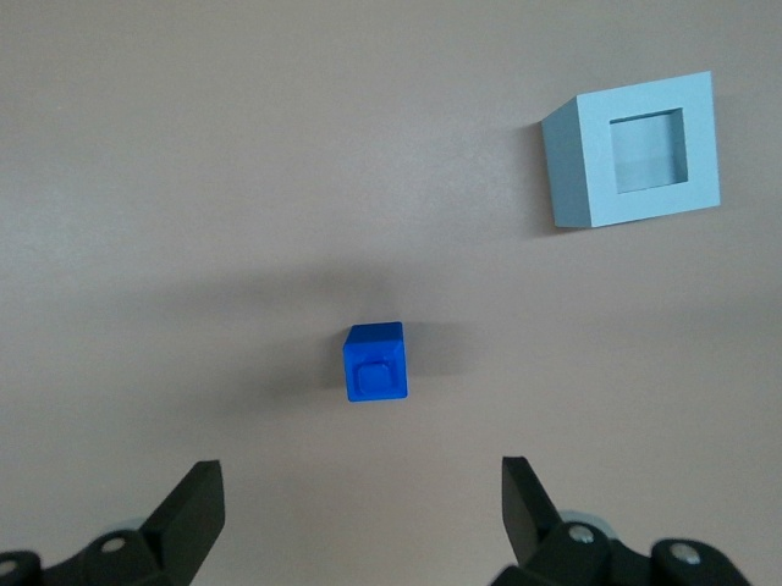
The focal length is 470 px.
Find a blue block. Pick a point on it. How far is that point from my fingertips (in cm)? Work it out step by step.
Where the fingertips would meet: at (366, 455), depth: about 15.5 cm
Blue block: at (631, 151), depth: about 33.1 cm
Ahead = object depth - fingertip depth = 33.1 - 15.5 = 17.6 cm
Right of the fingertips: about 17.6 cm
Down from the fingertips: about -15.4 cm
Total distance = sqrt(ahead^2 + right^2 + down^2) = sqrt(17.6^2 + 17.6^2 + (-15.4)^2) = 29.3 cm
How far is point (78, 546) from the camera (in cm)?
44.6
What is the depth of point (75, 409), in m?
0.43
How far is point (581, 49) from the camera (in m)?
0.39
